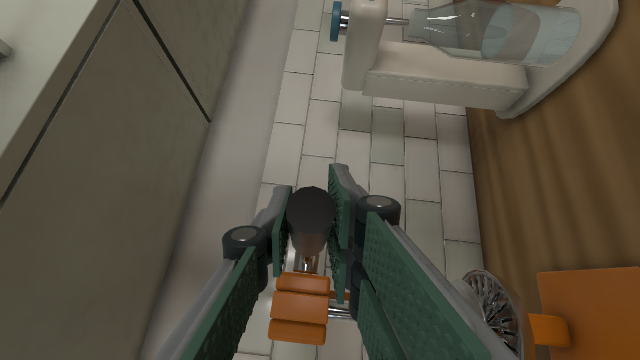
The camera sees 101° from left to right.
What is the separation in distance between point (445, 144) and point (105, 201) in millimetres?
622

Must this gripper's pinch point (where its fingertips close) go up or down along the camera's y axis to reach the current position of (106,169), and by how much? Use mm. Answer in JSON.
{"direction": "up", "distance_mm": 37}

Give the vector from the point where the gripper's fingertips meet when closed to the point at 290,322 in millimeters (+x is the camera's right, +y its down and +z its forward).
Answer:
(-19, 99, 56)

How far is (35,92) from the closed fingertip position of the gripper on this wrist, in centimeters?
28.6

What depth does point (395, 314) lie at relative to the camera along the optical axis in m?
0.09

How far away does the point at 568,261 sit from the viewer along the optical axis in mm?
341

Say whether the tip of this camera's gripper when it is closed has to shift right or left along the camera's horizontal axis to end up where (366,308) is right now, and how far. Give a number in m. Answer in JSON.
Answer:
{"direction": "right", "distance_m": 0.026}

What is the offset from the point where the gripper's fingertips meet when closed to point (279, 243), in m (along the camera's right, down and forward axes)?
(-0.013, 0.007, -0.045)

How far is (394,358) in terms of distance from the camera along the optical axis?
87mm

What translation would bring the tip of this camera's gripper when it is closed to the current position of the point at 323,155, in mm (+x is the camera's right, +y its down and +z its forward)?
(14, -77, 408)

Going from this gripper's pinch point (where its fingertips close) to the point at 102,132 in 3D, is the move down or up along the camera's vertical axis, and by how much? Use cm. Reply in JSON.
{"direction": "up", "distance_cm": 8.0}

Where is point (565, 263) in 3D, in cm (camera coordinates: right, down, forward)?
(31.6, 10.8, 34.4)

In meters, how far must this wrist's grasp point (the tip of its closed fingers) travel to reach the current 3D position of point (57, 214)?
0.28

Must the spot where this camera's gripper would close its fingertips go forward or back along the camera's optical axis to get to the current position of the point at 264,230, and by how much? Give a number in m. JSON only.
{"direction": "back", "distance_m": 0.047}

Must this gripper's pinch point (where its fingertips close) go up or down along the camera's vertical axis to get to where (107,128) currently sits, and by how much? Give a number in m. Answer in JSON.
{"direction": "up", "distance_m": 0.086}

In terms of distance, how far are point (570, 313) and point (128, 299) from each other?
58.7 cm

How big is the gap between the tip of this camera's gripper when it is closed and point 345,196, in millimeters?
53

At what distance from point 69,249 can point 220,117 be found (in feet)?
1.31

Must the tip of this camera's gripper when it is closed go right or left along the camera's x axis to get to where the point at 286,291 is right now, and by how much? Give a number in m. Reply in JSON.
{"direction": "left", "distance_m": 0.024}

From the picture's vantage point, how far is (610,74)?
315 millimetres
